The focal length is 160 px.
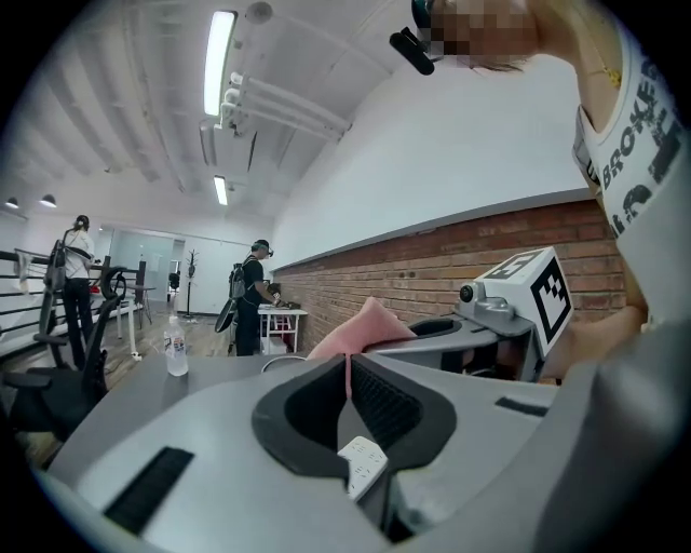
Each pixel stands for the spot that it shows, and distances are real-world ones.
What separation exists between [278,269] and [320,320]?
7.539 ft

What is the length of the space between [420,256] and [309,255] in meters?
1.337

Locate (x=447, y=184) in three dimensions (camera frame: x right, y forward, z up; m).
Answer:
(0.442, 0.593, 0.397)

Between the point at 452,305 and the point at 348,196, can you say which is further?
the point at 348,196

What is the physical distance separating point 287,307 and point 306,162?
8.047ft

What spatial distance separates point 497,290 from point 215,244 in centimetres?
545.5

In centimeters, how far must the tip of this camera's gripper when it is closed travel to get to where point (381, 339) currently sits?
2.5

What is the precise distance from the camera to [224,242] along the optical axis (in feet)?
13.078

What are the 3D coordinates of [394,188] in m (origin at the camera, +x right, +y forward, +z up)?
(0.279, 0.861, 0.501)

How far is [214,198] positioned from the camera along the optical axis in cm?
372.9

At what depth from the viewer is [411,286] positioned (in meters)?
0.877

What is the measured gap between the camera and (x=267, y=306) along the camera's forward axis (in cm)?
206.4

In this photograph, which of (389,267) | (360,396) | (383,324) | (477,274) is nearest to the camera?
(360,396)

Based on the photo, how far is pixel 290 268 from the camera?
299.4 centimetres

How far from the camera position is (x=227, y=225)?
4.008 m

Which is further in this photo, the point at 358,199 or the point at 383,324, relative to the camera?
the point at 358,199

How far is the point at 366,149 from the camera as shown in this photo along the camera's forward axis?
113.6 cm

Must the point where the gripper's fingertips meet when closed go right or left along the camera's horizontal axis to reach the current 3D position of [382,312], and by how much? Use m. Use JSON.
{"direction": "right", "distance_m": 0.021}

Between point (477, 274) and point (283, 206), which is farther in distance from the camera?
point (283, 206)

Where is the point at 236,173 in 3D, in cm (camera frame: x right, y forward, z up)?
(-194.1, 230.2, 180.5)

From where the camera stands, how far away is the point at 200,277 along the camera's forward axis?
361.6 centimetres

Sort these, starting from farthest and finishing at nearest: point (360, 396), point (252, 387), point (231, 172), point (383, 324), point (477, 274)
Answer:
1. point (231, 172)
2. point (477, 274)
3. point (383, 324)
4. point (360, 396)
5. point (252, 387)

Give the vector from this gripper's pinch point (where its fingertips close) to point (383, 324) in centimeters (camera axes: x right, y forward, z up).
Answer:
(2.2, 1.6, 1.3)

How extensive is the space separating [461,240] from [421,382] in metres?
0.811

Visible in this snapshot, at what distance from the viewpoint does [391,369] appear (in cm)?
8.1

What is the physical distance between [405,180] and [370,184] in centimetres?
31.9

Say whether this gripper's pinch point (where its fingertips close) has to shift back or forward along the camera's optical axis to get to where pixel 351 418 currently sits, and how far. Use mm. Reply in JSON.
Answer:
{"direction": "forward", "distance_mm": 242}
